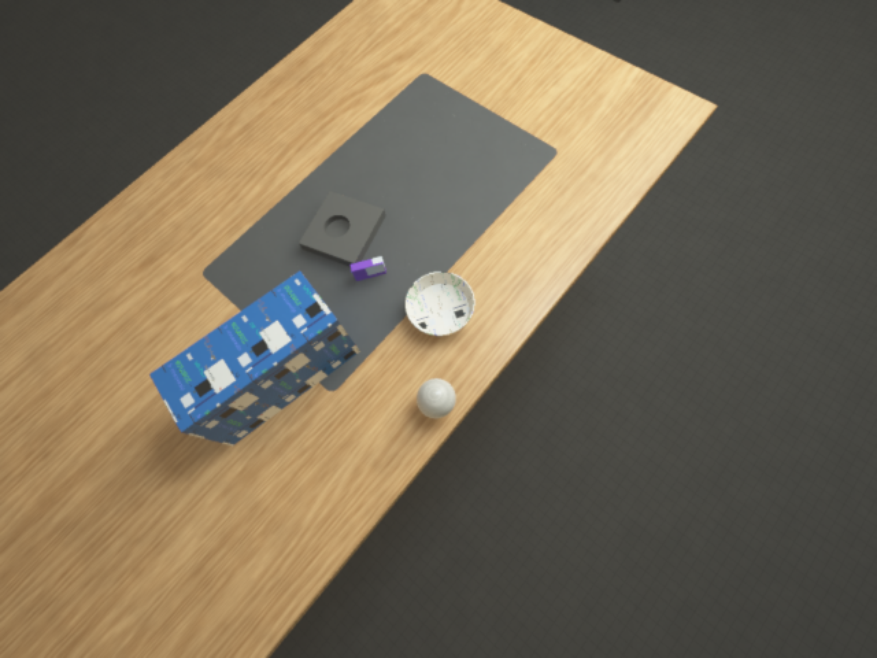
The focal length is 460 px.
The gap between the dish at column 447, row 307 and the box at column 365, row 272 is 65 millimeters.
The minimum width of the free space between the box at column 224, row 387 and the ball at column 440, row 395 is 127 millimeters.
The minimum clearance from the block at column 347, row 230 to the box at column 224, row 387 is 89 millimeters.
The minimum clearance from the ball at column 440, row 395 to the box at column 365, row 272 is 222 millimeters.
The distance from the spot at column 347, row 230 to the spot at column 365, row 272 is 107 millimeters.
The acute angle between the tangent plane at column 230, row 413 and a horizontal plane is 90°.
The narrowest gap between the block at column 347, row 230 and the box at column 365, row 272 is 10 millimeters.
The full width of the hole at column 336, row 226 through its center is 49 millimeters.
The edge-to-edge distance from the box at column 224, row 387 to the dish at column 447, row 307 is 97 millimeters.
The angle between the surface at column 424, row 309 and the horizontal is 0°.
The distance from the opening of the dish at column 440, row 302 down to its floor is 26 millimeters.
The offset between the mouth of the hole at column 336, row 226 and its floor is 15 millimeters.
